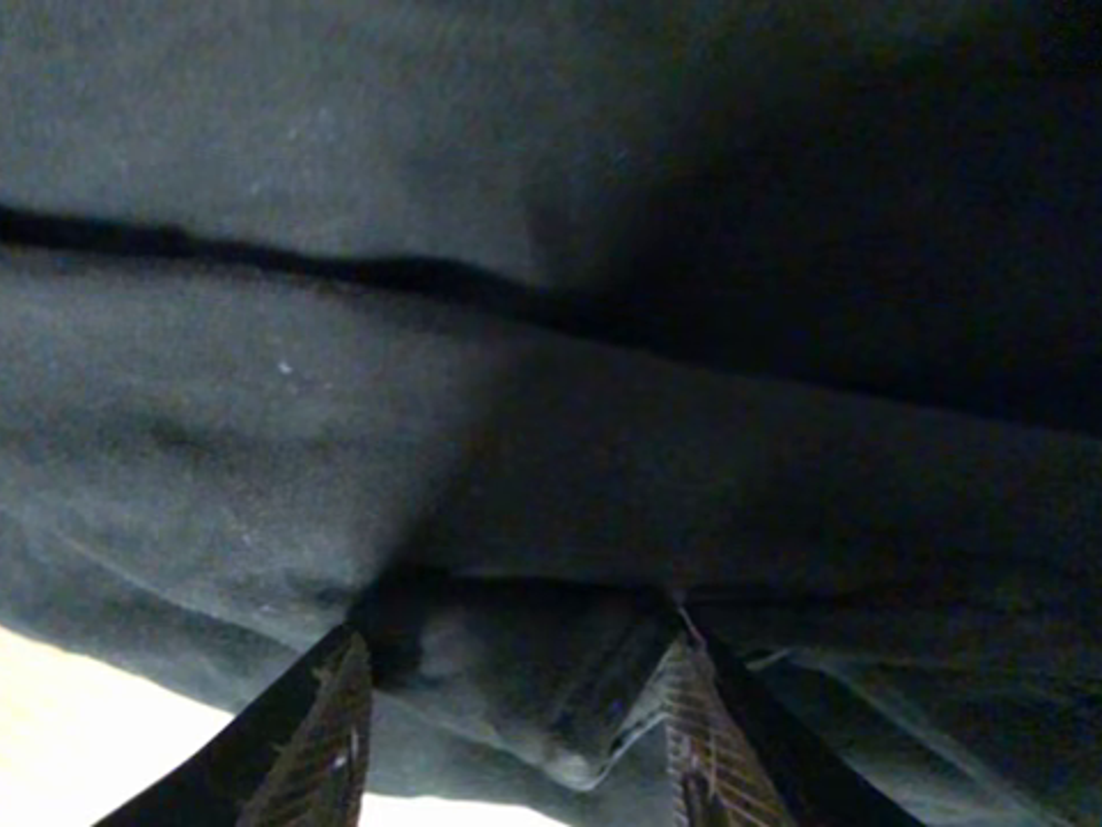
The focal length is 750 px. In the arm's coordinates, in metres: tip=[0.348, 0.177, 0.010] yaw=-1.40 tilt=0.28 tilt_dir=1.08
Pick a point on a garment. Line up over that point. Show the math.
Garment: at (563, 299)
Going straight down, the gripper lands at: (517, 683)
Gap right in the image ≈ 0.003 m
Gap up in the image ≈ 0.047 m
Image right, in the arm's axes = (cos(yaw), sin(yaw)) = (cos(-1.40), sin(-1.40)) = (0.170, -0.985)
Image up, in the arm's axes = (-sin(yaw), cos(yaw)) = (0.985, 0.170)
Move = gap right · image right + gap up · image up = 0.003 · (0.170, -0.985) + 0.047 · (0.985, 0.170) = (0.047, 0.005) m
New position = tip + move = (0.348, 0.177) + (0.047, 0.005) = (0.395, 0.182) m
Length of the move = √(0.047² + 0.005²) = 0.047 m
Already lined up (within 0.02 m)? 0.047 ≥ 0.02, so no
